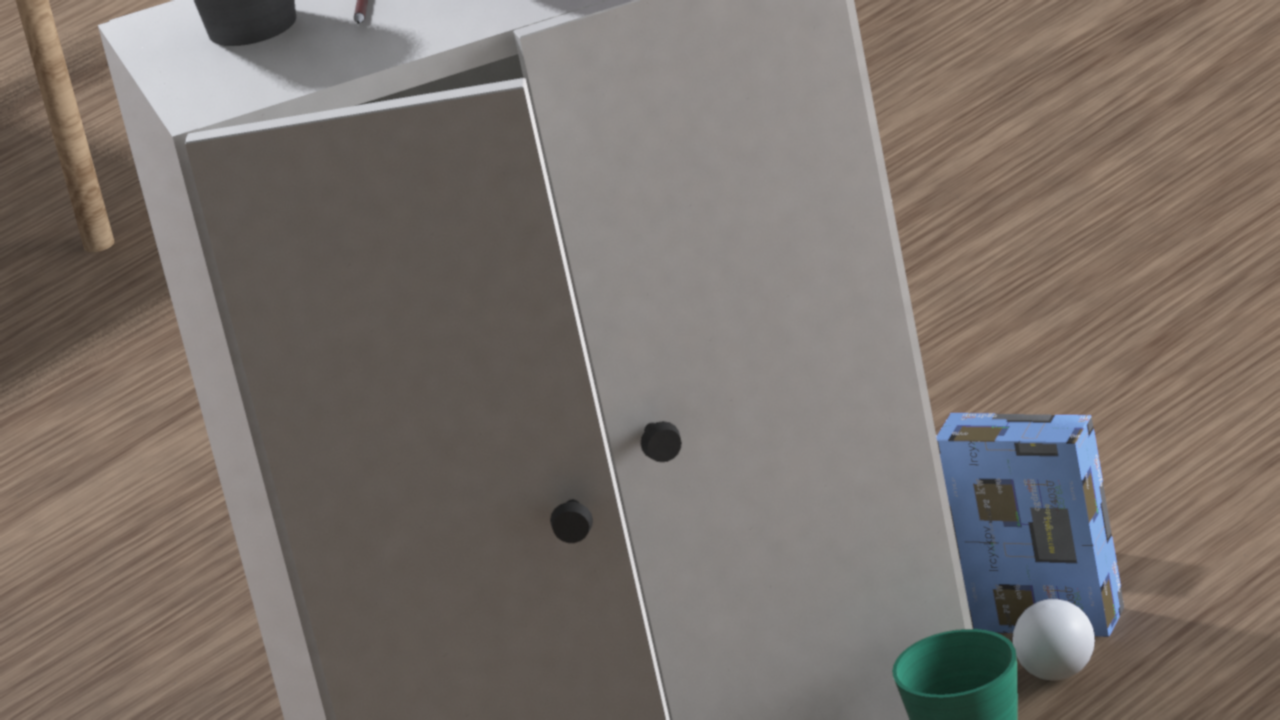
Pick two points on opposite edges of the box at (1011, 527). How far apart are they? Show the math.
Real span ≈ 11.0 cm
Opposite edges: (955, 537), (1107, 511)
Span in the image = √((1107 − 955)² + (537 − 511)²) = 154 px
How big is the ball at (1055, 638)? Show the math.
Real span ≈ 5.6 cm
Opposite edges: (1017, 657), (1089, 622)
Span in the image = √((1089 − 1017)² + (657 − 622)²) = 80 px
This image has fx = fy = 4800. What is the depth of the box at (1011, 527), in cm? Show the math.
Depth = focal length × real span ÷ span in the image = 4800 × 11.0 ÷ 154 = 342.9 cm
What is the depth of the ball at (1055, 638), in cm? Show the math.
Depth = focal length × real span ÷ span in the image = 4800 × 5.6 ÷ 80 = 336.0 cm
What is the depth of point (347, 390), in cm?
307.1
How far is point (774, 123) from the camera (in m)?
3.118
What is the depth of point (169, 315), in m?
4.168
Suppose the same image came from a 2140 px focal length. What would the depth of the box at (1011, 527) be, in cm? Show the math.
Depth = focal length × real span ÷ span in the image = 2140 × 11.0 ÷ 154 = 152.9 cm
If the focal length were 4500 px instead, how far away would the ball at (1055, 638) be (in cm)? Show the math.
Depth = focal length × real span ÷ span in the image = 4500 × 5.6 ÷ 80 = 315.0 cm
